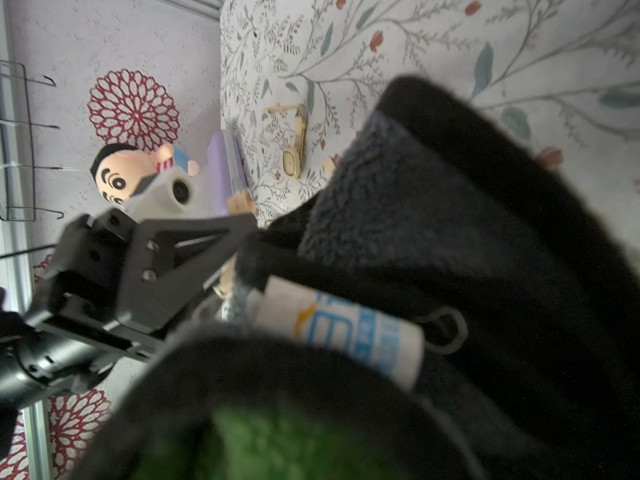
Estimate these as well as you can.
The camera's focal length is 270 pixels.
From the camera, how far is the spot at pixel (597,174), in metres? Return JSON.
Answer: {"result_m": 0.148}
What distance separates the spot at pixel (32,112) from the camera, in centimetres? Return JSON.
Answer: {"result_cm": 42.8}
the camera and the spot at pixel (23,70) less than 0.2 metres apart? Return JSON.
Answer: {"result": false}
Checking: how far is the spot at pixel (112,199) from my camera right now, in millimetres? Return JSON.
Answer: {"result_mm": 470}
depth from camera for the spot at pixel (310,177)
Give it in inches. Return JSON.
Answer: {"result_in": 13.1}
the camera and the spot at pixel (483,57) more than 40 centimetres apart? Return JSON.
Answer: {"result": false}
